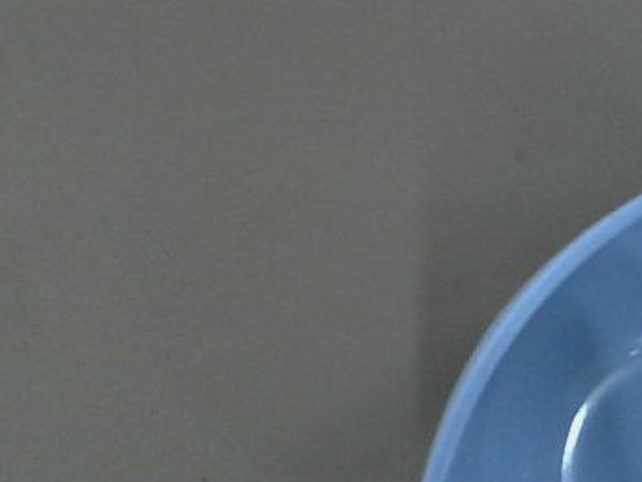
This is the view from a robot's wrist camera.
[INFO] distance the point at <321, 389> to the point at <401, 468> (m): 0.027
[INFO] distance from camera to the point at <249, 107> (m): 0.205
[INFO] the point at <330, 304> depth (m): 0.206
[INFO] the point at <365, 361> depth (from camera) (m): 0.207
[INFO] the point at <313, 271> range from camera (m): 0.206
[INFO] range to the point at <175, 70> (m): 0.205
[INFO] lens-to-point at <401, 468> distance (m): 0.208
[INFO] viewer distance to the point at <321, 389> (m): 0.207
